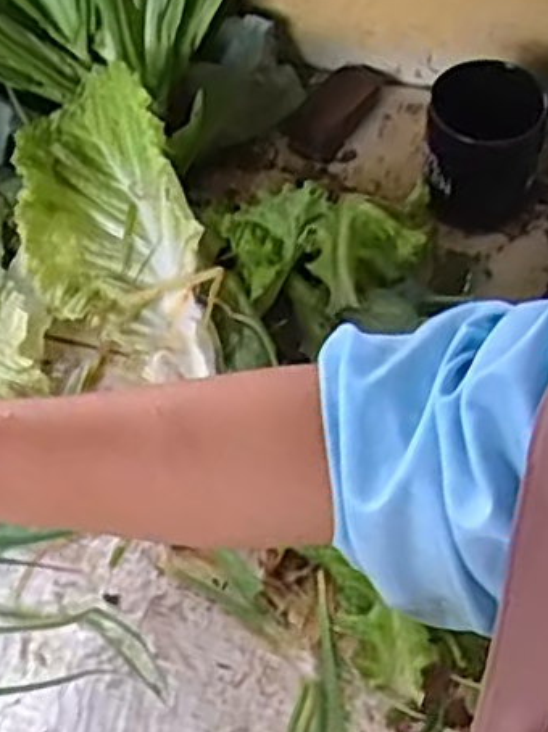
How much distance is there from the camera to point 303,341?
65.9 cm

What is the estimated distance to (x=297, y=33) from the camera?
2.563ft

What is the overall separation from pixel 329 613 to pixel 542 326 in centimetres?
28.5

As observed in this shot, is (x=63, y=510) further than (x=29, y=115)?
No

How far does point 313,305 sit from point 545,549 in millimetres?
368

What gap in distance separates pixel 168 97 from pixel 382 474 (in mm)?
467

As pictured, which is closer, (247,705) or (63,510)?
(63,510)

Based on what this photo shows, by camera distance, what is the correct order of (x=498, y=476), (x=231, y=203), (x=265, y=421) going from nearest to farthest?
(x=498, y=476) < (x=265, y=421) < (x=231, y=203)

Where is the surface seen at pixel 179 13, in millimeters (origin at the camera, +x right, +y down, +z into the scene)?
(-68, -255, 710)

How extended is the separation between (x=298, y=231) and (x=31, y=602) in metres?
0.294

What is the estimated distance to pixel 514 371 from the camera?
32.9 centimetres

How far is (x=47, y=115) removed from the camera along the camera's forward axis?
0.719 m

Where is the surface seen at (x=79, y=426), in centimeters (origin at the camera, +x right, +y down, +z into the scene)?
(-7.7, 2.4, 39.4)

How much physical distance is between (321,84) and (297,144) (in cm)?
6.0

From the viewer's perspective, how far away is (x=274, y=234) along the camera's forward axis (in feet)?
2.219

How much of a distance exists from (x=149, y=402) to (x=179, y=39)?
0.413 metres

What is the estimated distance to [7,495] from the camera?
1.317ft

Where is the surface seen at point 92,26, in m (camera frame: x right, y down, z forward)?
(-0.131, -0.246, 0.712)

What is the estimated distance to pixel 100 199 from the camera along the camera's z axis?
27.55 inches

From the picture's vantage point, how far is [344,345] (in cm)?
40.1

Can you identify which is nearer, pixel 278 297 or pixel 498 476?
pixel 498 476

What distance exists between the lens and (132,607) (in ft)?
1.904

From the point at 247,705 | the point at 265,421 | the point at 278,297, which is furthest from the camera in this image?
the point at 278,297
